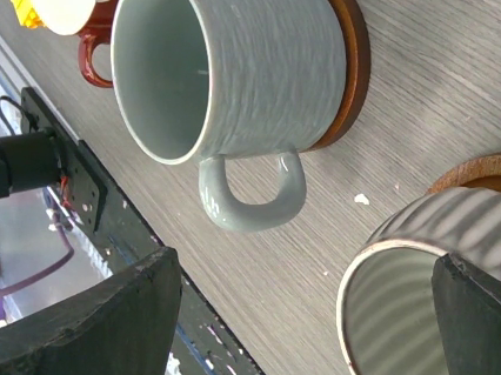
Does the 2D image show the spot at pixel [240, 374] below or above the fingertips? Below
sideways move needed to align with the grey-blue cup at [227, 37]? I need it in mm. Left by 34 mm
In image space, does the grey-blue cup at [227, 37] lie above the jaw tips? Yes
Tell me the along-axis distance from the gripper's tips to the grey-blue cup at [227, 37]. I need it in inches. About 4.3 in
